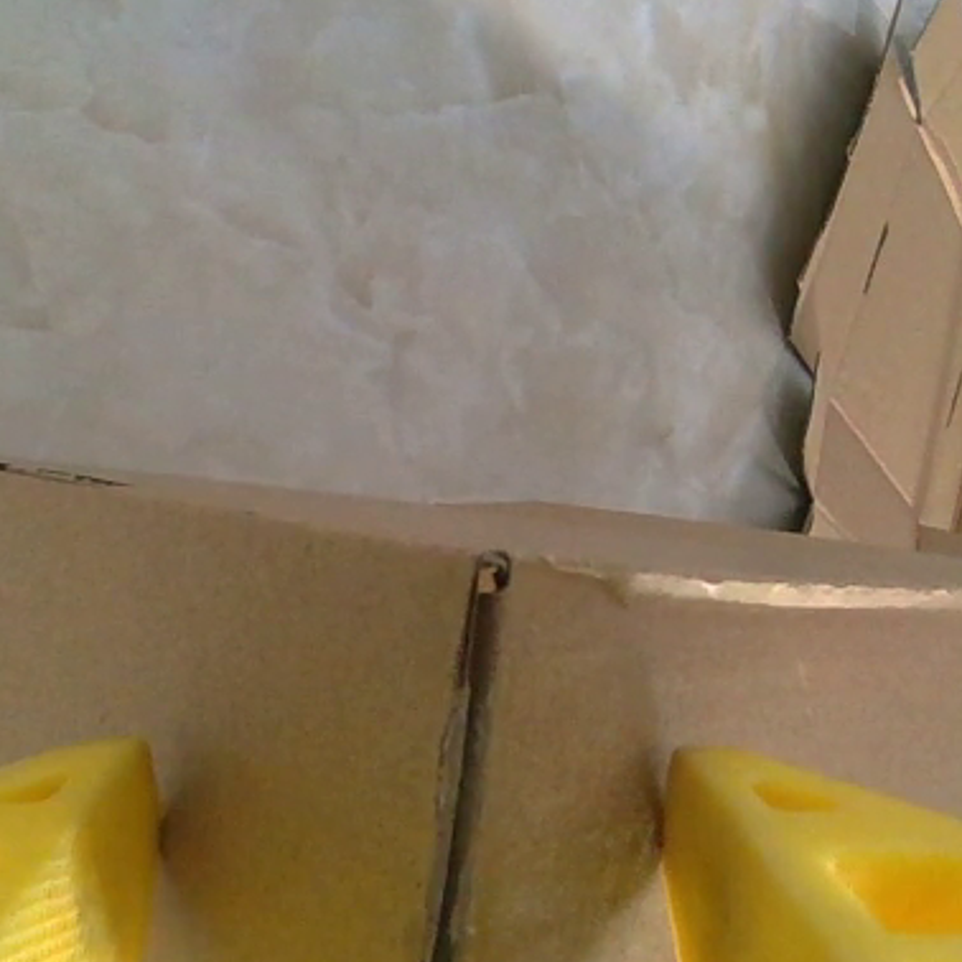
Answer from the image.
how do i move the hand so it points straight at the brown cardboard box @ x=413, y=713, left/right and up/down
Use mm. Answer: Just 0 millimeters to the right and 18 millimeters up.
